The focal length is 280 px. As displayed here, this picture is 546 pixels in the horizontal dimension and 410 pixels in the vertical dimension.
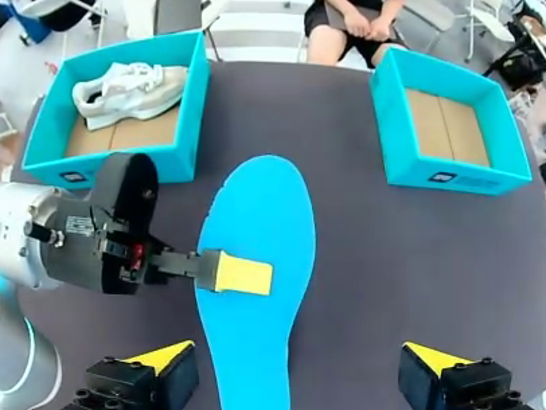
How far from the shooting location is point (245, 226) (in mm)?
210

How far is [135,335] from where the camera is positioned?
0.467 metres

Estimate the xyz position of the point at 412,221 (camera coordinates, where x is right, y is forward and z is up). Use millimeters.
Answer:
(301, 564, -29)

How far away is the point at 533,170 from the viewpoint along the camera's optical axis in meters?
0.654

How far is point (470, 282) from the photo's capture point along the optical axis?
0.531 metres

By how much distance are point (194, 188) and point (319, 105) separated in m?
0.339

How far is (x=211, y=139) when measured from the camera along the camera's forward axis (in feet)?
1.937

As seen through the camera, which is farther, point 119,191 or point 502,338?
point 502,338

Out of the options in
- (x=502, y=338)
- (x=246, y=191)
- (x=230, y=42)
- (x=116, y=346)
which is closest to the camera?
(x=246, y=191)

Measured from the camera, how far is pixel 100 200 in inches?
6.83

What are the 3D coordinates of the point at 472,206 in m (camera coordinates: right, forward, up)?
(0.500, 0.588, 0.013)

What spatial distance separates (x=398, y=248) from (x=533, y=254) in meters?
0.505

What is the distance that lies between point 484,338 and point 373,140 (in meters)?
0.561

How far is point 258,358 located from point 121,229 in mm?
134

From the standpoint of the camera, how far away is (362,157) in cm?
59.8

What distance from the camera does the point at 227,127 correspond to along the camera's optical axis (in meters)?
0.601

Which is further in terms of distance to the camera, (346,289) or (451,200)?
(451,200)

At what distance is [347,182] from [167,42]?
50.3 centimetres

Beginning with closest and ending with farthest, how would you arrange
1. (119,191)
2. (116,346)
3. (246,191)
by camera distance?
(119,191)
(246,191)
(116,346)

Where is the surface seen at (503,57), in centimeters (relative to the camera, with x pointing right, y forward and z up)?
(198.4, 165.4, 145.6)

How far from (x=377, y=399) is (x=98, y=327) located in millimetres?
598

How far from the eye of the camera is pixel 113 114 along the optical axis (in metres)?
0.559
